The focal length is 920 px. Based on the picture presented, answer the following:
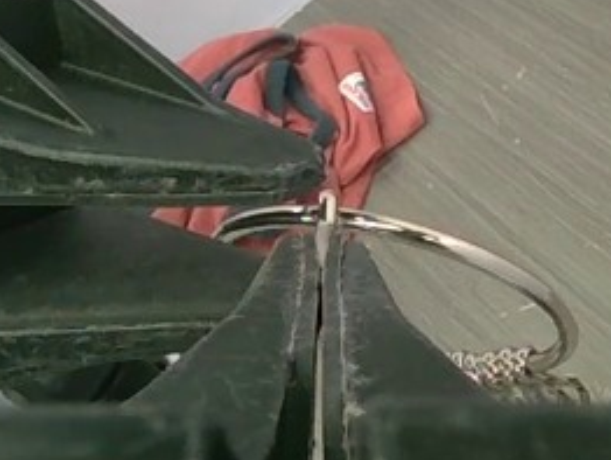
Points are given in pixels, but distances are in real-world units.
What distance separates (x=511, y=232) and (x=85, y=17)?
1.617 ft

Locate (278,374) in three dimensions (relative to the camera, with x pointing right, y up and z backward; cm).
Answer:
(-0.3, -1.4, -9.1)

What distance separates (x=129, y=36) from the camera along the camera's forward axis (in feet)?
0.599

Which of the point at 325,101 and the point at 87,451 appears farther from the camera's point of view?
the point at 325,101

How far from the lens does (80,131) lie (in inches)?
6.09

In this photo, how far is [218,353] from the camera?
0.320 ft

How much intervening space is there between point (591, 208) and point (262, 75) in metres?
0.274

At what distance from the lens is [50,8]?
18.6 centimetres

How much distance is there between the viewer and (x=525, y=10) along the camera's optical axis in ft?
2.435

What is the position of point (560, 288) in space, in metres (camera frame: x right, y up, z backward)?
(0.167, -0.038, -0.600)

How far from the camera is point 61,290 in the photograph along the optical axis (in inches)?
6.51

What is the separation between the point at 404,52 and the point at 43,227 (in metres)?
0.619

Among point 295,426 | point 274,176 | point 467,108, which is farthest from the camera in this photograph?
point 467,108

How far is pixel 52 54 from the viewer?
0.614ft

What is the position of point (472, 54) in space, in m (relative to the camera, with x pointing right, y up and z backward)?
(0.137, 0.144, -0.742)

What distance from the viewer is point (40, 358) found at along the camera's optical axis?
15.8 centimetres

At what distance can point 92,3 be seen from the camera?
18.7 centimetres

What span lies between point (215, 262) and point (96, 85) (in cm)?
4.3

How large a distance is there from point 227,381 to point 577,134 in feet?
1.999

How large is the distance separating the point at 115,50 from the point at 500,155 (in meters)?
0.527

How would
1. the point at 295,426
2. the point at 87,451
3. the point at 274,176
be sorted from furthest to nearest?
the point at 274,176, the point at 295,426, the point at 87,451
